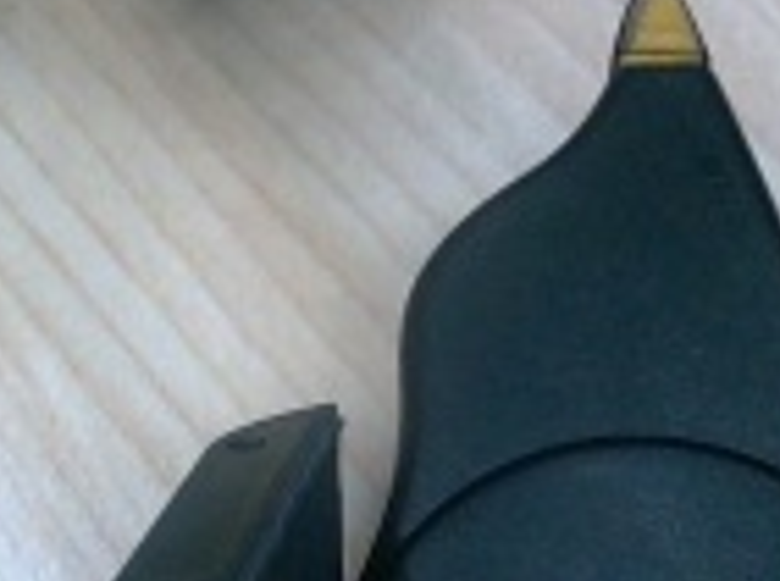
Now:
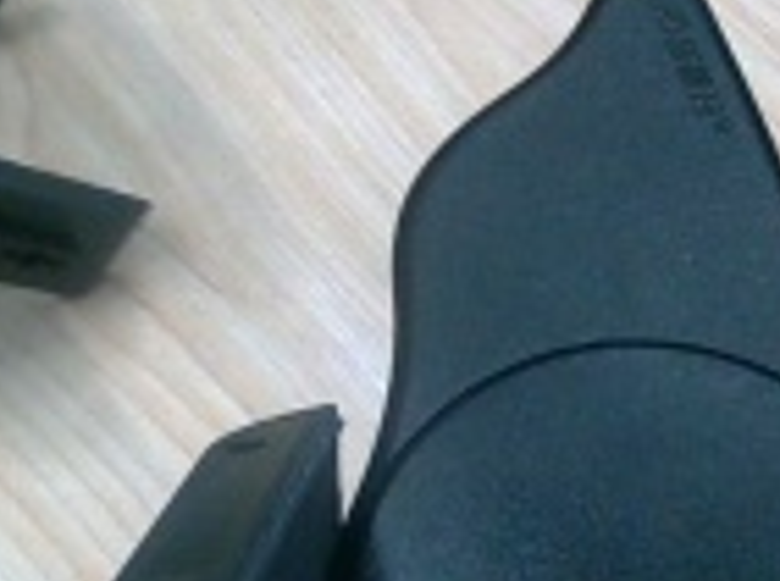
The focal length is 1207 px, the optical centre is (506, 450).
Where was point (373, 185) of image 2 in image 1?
out of view
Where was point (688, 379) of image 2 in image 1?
moved
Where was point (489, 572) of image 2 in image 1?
moved
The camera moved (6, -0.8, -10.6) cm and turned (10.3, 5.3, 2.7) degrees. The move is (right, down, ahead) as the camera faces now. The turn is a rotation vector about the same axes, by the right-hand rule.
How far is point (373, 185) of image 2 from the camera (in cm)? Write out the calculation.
In image 1: out of view, so can't triangulate
Depth ≈ 27.7 cm
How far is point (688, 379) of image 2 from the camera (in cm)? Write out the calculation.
In image 1: it moved, so can't triangulate
Depth ≈ 9.1 cm
